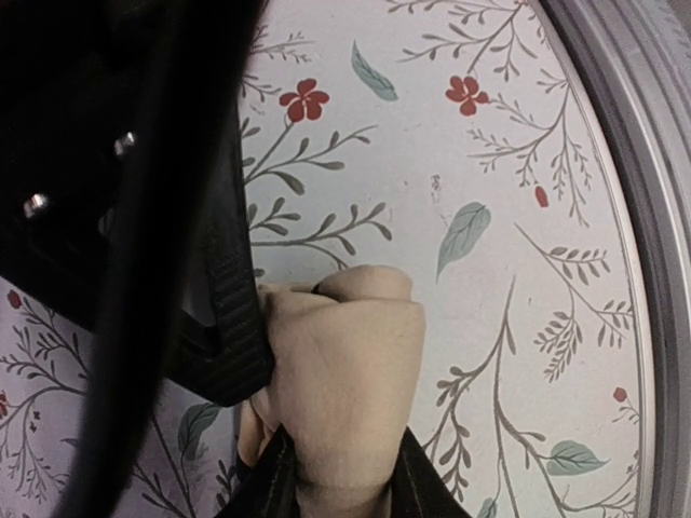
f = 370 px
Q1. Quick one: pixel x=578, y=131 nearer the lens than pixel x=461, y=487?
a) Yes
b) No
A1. b) No

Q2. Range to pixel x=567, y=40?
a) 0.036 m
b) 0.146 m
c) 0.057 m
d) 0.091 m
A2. b) 0.146 m

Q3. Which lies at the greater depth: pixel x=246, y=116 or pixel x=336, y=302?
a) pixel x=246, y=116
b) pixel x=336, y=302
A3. a) pixel x=246, y=116

